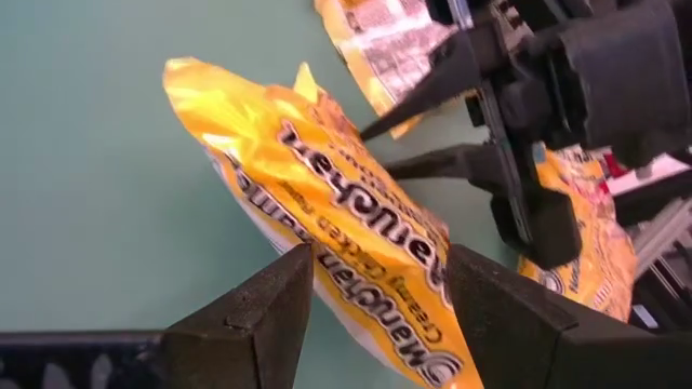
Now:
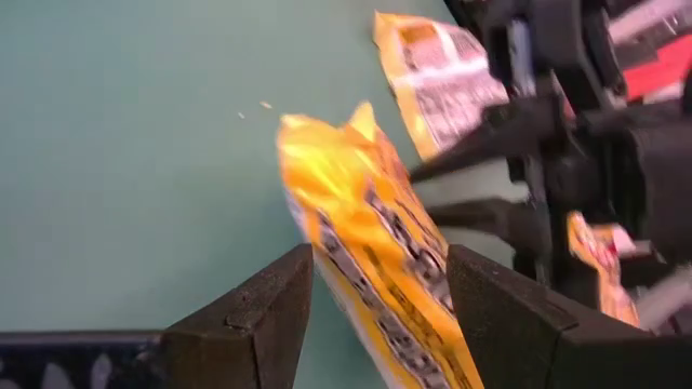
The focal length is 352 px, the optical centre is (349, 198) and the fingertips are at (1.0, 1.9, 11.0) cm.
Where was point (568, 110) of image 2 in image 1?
[509, 38]
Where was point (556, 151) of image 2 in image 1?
[504, 81]
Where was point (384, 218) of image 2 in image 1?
[303, 156]
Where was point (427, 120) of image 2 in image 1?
[381, 80]
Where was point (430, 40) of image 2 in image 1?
[374, 1]
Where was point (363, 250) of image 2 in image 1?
[282, 188]
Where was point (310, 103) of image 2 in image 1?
[242, 68]
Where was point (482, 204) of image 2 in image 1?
[444, 151]
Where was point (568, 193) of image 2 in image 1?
[520, 119]
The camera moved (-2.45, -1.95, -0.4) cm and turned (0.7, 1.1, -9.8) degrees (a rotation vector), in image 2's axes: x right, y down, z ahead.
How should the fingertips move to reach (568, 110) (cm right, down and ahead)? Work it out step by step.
In image 1: (509, 38)
Lens distortion: small
With the camera's turn undone = (509, 38) rotated by (-0.7, -1.1, 9.8) degrees = (524, 73)
Disparity in x = 524 - 568 = -44 px
Pixels from centre = 524 - 349 = 175 px
Depth = (focal length · move right - pixels from centre · move ahead) / disparity = (352 · (-2.45) - 175 · (-0.4)) / (-44) = (-862.4 - (-70)) / (-44) = -792.4 / (-44) = 18.0 cm
Right of the camera ≈ 11.4 cm
Down from the camera ≈ -4.5 cm
From the fingertips = (right, down, depth) - fingertips = (11.4, -4.5, 18.0) - (1.0, 1.9, 11.0) = (10.4, -6.4, 7.0) cm
Between the fingers? no
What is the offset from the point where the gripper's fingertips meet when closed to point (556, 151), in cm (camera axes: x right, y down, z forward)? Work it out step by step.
In image 1: (504, 81)
Lens distortion: small
With the camera's turn undone = (504, 81) rotated by (-0.7, -1.1, 9.8) degrees = (513, 114)
Disparity in x = 513 - 556 = -43 px
Pixels from centre = 513 - 349 = 164 px
Depth = (focal length · move right - pixels from centre · move ahead) / disparity = (352 · (-2.45) - 164 · (-0.4)) / (-43) = (-862.4 - (-65.6)) / (-43) = -796.8 / (-43) = 18.5 cm
Right of the camera = (x - centre x) · depth / focal length = (556 - 349) · 18.5 / 352 = 10.9 cm
Down from the camera = (y - centre y) · depth / focal length = (151 - 198) · 18.5 / 352 = -2.5 cm
From the fingertips = (right, down, depth) - fingertips = (10.9, -2.5, 18.5) - (1.0, 1.9, 11.0) = (9.9, -4.4, 7.5) cm
Between the fingers? no
